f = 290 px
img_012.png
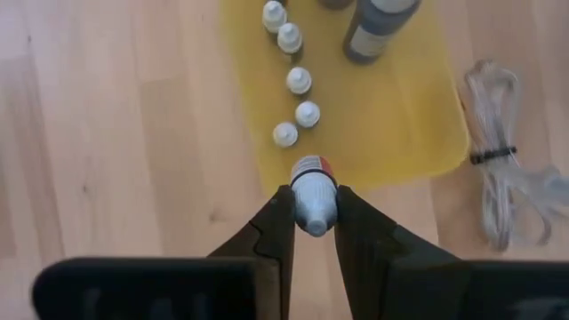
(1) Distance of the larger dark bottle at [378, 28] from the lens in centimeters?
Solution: 16.3
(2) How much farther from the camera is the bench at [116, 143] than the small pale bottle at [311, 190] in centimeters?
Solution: 15.5
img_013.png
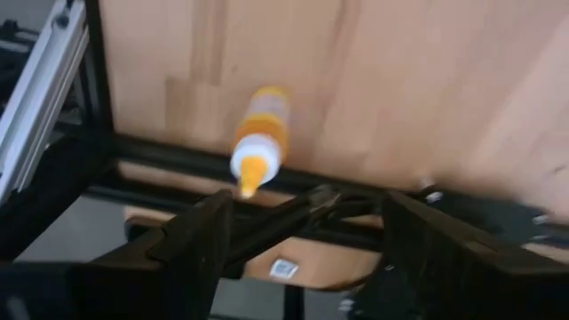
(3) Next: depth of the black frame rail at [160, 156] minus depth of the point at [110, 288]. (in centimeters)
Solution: 22.9
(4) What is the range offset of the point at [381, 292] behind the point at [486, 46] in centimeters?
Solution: 10.9
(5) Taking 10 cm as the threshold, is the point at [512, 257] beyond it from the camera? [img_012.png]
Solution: Yep.
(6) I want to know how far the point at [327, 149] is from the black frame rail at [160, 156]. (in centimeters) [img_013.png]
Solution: 15.7
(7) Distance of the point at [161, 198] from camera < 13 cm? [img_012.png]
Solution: Nope.
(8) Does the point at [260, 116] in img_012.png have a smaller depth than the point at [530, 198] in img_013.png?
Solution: Yep.
